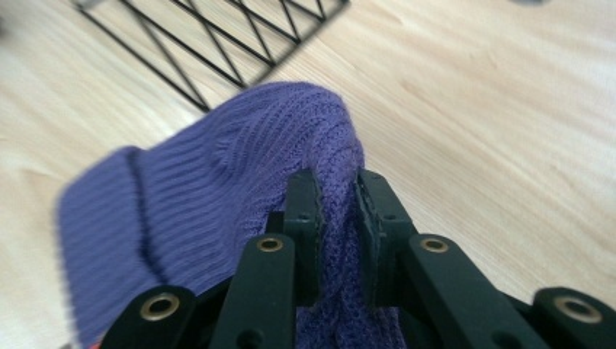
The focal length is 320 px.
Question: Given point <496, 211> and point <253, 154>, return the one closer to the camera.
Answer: point <253, 154>

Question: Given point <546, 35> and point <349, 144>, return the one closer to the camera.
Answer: point <349, 144>

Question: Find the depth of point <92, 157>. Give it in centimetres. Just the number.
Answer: 22.8

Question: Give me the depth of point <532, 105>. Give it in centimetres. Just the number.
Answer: 22.6

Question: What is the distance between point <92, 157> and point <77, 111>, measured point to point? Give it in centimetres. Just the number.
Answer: 4.7

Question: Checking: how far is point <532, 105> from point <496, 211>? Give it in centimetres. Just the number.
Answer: 8.9

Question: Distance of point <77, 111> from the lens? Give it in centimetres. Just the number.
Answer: 24.5

